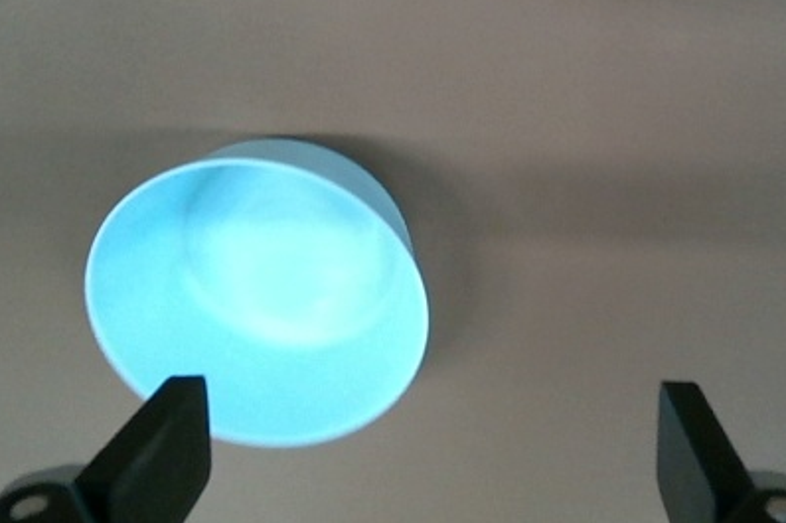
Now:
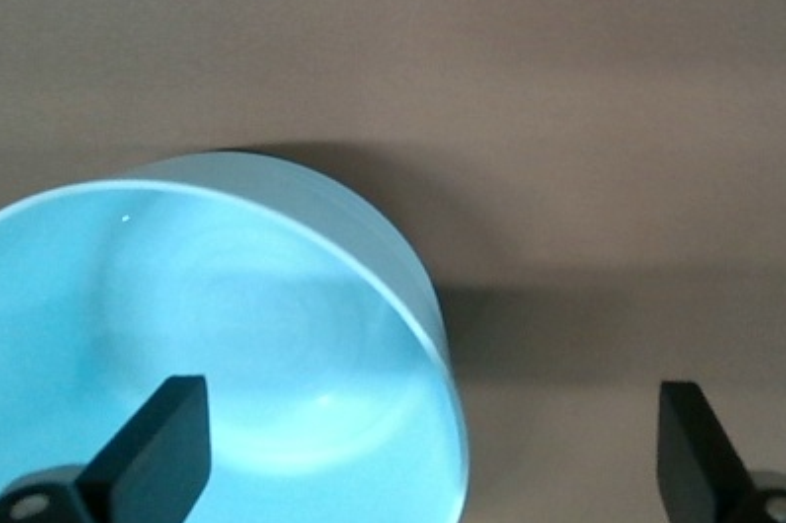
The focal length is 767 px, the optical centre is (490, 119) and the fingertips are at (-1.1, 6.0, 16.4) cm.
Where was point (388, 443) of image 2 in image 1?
[375, 322]
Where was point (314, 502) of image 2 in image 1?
[323, 362]
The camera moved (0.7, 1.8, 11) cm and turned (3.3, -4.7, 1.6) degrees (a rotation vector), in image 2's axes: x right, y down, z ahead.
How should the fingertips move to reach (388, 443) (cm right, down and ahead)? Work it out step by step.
Same point in image 1: (375, 322)
Lens distortion: small
Corrected for the turn = (375, 322) rotated by (-3.3, 4.7, -1.6) degrees = (444, 370)
Shift in y = 370 - 443 = -73 px
Pixels from centre = 370 - 119 = 251 px
Depth = (focal length * move down - pixels from centre * move ahead) / shift = (767 * 1.8 - 251 * 11) / (-73) = (1380.6 - 2761) / (-73) = -1380.4 / (-73) = 18.9 cm
Right of the camera = (x - centre x) * depth / focal length = (388 - 490) * 18.9 / 767 = -2.5 cm
Down from the camera = (y - centre y) * depth / focal length = (443 - 119) * 18.9 / 767 = 8.0 cm
Offset = (right, down, depth) - fingertips = (-2.5, 8.0, 18.9) - (-1.1, 6.0, 16.4) = (-1.4, 2.0, 2.5) cm
Would closing now pinch that exact spot? no
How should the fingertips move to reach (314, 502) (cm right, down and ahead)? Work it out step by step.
Same point in image 1: (323, 362)
Lens distortion: small
Corrected for the turn = (323, 362) rotated by (-3.3, 4.7, -1.6) degrees = (393, 412)
Shift in y = 412 - 502 = -90 px
Pixels from centre = 412 - 119 = 293 px
Depth = (focal length * move down - pixels from centre * move ahead) / shift = (767 * 1.8 - 293 * 11) / (-90) = (1380.6 - 3223) / (-90) = -1842.4 / (-90) = 20.5 cm
Right of the camera = (x - centre x) * depth / focal length = (314 - 490) * 20.5 / 767 = -4.7 cm
Down from the camera = (y - centre y) * depth / focal length = (502 - 119) * 20.5 / 767 = 10.2 cm
Offset = (right, down, depth) - fingertips = (-4.7, 10.2, 20.5) - (-1.1, 6.0, 16.4) = (-3.6, 4.2, 4.1) cm
Would closing now pinch that exact spot? no
